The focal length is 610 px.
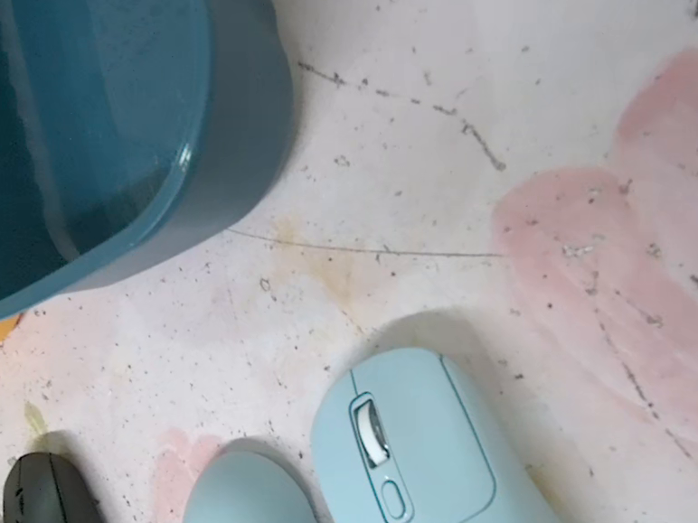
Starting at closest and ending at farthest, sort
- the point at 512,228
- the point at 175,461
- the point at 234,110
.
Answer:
1. the point at 234,110
2. the point at 512,228
3. the point at 175,461

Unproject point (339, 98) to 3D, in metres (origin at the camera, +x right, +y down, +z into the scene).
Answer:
(-0.005, -0.050, 0.216)

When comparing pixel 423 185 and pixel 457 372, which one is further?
pixel 423 185

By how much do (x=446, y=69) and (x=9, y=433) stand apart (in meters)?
0.28

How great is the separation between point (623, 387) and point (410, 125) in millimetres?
97

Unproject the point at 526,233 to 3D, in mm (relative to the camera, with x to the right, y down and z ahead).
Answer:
(51, -6, 192)

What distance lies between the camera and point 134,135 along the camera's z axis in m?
0.25

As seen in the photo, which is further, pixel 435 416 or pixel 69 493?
pixel 69 493

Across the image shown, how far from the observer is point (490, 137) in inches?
7.72

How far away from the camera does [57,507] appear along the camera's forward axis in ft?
0.84

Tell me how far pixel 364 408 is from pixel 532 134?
89 mm

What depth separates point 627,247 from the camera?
181 millimetres

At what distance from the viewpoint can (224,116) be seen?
16.8 centimetres

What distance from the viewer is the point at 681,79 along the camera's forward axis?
0.18 metres

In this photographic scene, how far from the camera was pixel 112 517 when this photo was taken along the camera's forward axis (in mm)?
269

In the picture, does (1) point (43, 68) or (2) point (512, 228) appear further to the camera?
(1) point (43, 68)

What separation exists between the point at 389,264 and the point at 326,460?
0.212 feet

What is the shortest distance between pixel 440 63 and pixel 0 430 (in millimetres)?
284

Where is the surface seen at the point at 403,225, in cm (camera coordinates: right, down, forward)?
(1.6, -1.0, 20.8)

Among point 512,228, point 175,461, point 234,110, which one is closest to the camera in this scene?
point 234,110

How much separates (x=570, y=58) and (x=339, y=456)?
125 mm

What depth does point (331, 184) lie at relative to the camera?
0.720 ft

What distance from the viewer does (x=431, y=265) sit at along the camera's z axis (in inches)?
8.05
